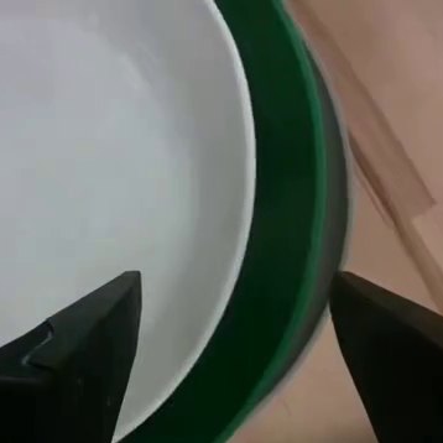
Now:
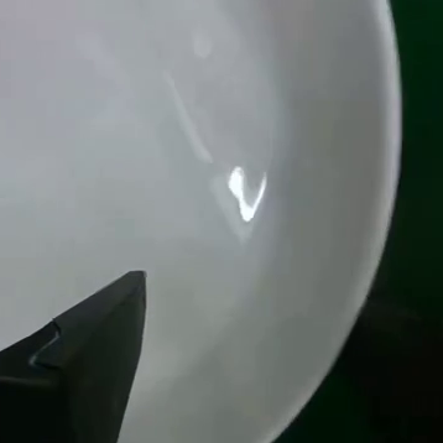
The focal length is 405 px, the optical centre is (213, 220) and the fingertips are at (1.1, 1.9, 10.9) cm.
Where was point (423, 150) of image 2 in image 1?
[267, 176]
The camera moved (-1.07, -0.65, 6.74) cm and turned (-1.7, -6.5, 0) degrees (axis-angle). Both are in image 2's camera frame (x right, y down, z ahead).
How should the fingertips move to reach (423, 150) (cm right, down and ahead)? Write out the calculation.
Match in image 1: (267, 176)
Lens distortion: small
With the camera's turn undone = (267, 176) rotated by (1.7, 6.5, 0) degrees = (315, 163)
Parallax in x = 315 - 423 = -108 px
Pixels from centre = 315 - 213 = 102 px
Depth = (focal length * move right - pixels from centre * move ahead) / parallax = (405 * (-1.07) - 102 * 6.74) / (-108) = (-433.35 - 687.48) / (-108) = -1120.83 / (-108) = 10.4 cm
Right of the camera = (x - centre x) * depth / focal length = (423 - 213) * 10.4 / 405 = 5.4 cm
Down from the camera = (y - centre y) * depth / focal length = (150 - 220) * 10.4 / 405 = -1.8 cm
Offset = (right, down, depth) - fingertips = (5.4, -1.8, 10.4) - (1.1, 1.9, 10.9) = (4.3, -3.7, -0.5) cm
Is that point where the fingertips would close? no
